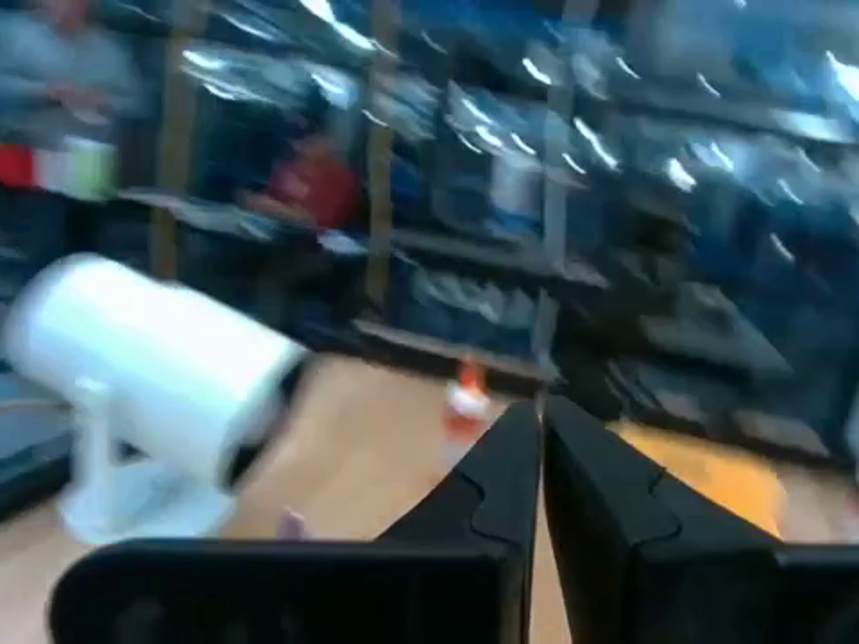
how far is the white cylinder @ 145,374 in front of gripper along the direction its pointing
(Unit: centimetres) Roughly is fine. 21 centimetres
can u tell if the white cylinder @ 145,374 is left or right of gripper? Left
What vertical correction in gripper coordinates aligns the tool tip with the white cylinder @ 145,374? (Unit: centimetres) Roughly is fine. 9 centimetres down
